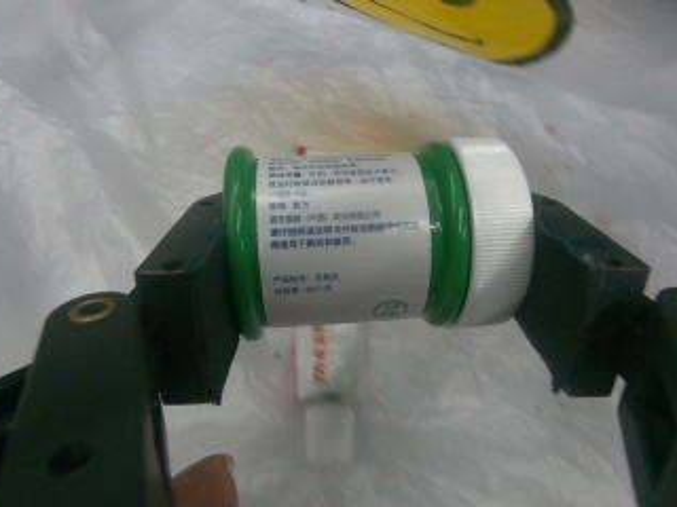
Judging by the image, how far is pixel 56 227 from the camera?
6.97 inches

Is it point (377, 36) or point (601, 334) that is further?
point (377, 36)

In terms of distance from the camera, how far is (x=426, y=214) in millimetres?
81

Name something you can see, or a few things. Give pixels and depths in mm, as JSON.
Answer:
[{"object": "green-and-white bottle", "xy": [375, 231], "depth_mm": 80}]

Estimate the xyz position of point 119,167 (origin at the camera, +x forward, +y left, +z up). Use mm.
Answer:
(192, 91, 36)

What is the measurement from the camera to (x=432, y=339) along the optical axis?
172 mm

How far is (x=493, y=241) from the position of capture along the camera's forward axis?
0.079 m

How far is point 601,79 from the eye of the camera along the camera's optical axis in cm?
25.8

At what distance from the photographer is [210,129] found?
8.24 inches

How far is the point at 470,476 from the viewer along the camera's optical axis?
0.491 ft

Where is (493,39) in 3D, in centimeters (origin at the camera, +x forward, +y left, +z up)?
(26.0, -8.9, 12.3)

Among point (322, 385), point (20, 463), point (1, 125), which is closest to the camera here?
point (20, 463)

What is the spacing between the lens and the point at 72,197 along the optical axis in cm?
18.4

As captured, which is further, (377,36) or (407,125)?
(377,36)

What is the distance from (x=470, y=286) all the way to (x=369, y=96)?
0.565 ft

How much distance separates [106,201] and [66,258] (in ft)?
0.090

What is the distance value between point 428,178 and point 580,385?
4.5cm

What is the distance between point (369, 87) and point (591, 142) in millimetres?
118
